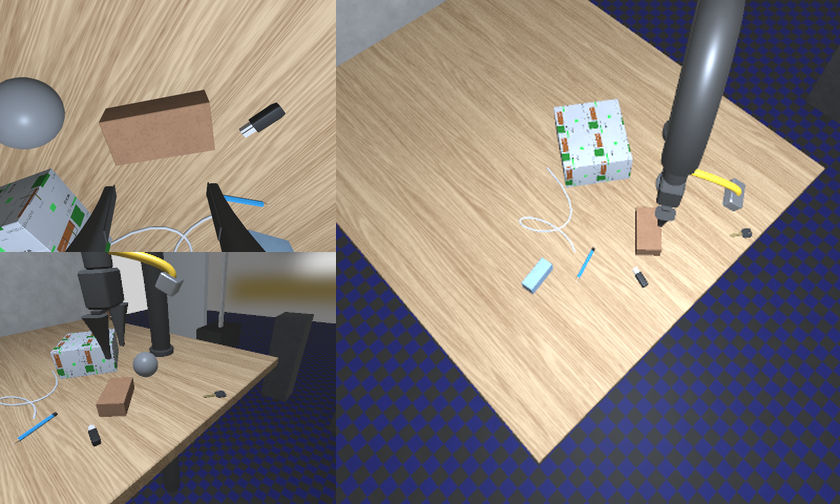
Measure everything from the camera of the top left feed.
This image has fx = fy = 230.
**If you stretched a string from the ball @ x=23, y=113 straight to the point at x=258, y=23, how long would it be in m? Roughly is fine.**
0.23

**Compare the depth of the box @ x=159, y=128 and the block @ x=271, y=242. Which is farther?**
block

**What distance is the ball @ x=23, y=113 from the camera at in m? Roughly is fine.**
0.19

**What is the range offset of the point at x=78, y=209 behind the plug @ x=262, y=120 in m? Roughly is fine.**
0.07

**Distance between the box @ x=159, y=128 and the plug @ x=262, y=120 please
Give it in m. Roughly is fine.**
0.12

